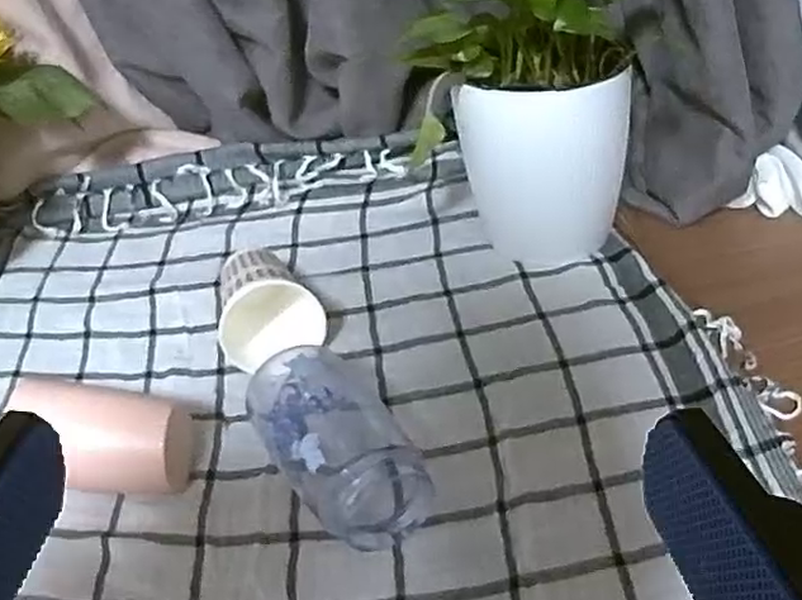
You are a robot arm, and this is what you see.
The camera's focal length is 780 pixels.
Suppose a half-photo thumbnail must include the green plant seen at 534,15. Which half, right or left, should it show?
A) right
B) left
Answer:
A
Does dragging the white plant pot seen at 541,152 rightward take it away from the middle of the image?
A) no
B) yes
Answer:
B
